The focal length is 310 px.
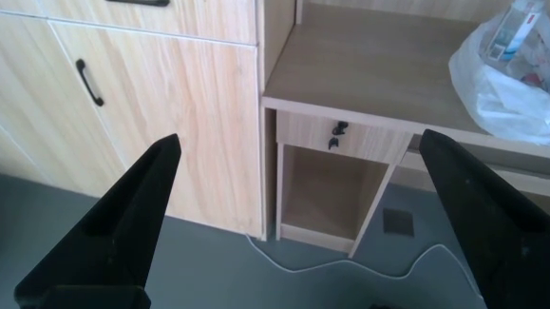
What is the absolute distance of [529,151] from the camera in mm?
539

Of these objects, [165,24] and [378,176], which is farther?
[378,176]

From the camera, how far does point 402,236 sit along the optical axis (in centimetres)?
105.1

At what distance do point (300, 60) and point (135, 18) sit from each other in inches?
12.69

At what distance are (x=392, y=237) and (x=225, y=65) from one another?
81.3 cm

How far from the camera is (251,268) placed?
97.4cm

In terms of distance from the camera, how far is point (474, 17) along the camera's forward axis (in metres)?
0.764

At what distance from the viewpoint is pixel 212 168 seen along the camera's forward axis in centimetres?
77.4

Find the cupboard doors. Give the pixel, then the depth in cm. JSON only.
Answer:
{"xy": [145, 103], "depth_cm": 65.6}

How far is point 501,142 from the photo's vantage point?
0.536 m

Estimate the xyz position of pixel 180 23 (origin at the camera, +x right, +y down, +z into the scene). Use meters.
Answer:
(-0.155, -0.215, 0.510)

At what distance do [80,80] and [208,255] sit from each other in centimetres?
61.9

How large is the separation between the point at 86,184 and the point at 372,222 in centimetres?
95.1

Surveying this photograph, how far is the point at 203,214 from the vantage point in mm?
947

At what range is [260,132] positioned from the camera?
656 mm

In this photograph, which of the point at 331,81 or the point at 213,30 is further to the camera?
the point at 331,81

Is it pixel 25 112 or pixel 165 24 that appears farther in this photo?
pixel 25 112

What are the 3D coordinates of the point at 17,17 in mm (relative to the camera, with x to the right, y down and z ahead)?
(-480, -255, 572)
